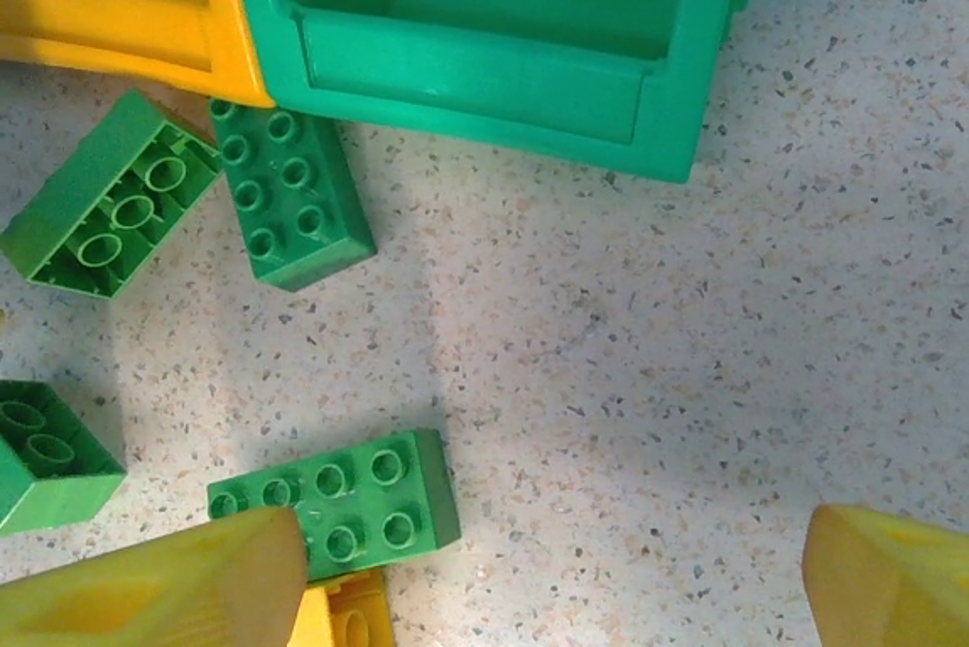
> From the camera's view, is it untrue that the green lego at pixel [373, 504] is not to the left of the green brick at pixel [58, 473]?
no
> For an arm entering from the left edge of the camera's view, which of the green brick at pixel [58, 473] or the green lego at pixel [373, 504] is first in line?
the green brick
